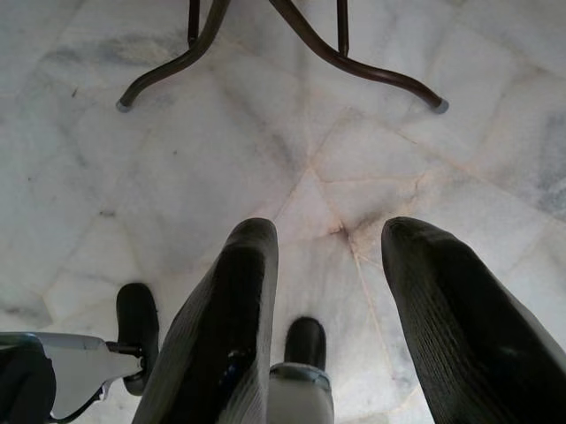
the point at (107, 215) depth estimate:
28in.
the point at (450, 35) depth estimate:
29in.
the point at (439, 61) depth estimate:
28in.
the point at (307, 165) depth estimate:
27in.
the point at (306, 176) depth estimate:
27in.
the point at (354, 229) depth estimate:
26in.
